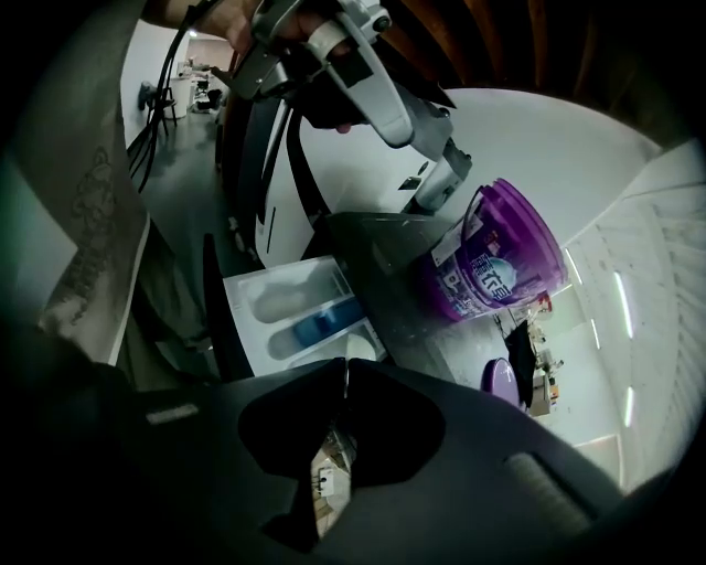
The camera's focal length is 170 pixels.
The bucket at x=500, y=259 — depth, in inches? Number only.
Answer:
5.7
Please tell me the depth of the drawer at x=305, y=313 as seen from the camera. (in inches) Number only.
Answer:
7.6
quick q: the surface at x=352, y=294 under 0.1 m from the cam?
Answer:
nope
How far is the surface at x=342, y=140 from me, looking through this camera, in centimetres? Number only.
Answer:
32.5
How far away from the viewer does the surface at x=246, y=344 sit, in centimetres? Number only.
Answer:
14.1
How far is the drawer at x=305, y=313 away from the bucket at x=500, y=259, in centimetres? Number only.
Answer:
23.1
